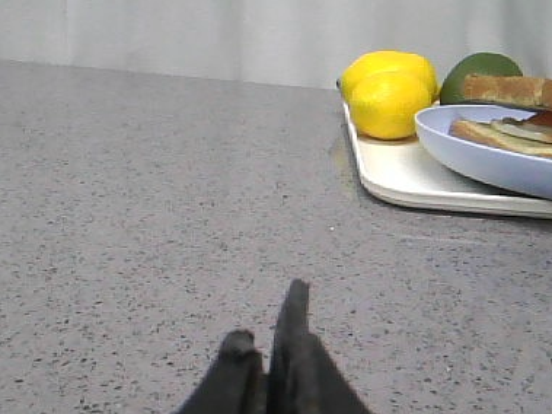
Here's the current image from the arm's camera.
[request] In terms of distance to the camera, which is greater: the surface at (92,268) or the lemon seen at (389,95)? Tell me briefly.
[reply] It's the lemon seen at (389,95).
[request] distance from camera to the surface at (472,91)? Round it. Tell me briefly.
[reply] Somewhere near 55 centimetres.
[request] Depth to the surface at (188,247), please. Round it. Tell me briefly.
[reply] Roughly 38 centimetres from the viewpoint.
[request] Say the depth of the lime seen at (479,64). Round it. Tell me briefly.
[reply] About 63 centimetres.
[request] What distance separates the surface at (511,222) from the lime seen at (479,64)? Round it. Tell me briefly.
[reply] Looks like 23 centimetres.
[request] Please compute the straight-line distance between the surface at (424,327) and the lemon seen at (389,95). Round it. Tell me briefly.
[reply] It's about 29 centimetres.
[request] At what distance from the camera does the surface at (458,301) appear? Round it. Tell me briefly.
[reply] 34 centimetres or so.
